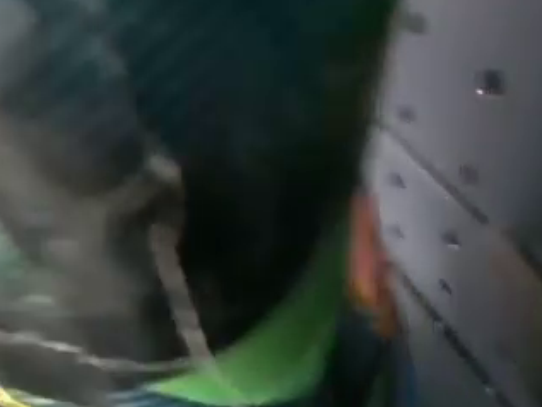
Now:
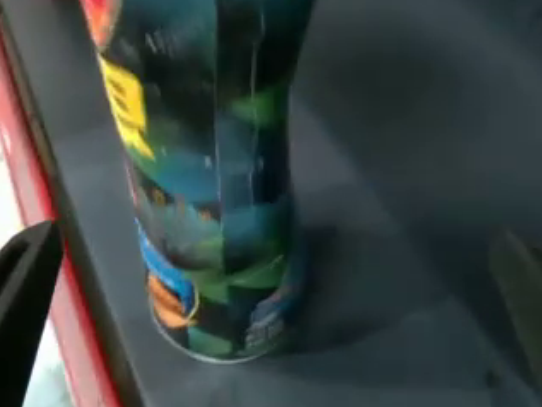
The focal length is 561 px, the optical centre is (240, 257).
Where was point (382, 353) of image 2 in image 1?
out of view
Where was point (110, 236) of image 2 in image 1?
out of view
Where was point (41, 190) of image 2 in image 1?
out of view
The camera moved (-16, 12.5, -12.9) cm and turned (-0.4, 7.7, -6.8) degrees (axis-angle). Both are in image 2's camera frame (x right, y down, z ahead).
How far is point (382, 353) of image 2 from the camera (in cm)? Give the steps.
Same point in image 1: out of view, so can't triangulate
Depth by eye ~ 24.0 cm
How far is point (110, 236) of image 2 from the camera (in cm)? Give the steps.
Same point in image 1: out of view, so can't triangulate
Depth by eye ~ 26.8 cm
